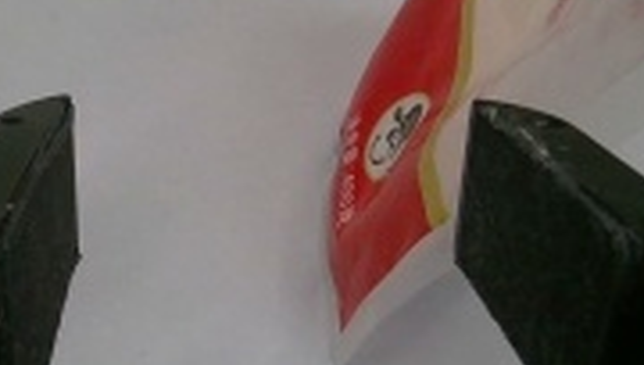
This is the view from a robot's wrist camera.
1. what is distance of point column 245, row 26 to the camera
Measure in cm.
23.6cm
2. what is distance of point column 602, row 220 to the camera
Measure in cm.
8.0cm
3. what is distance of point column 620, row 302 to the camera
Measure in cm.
7.8cm
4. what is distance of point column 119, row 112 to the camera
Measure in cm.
20.5cm
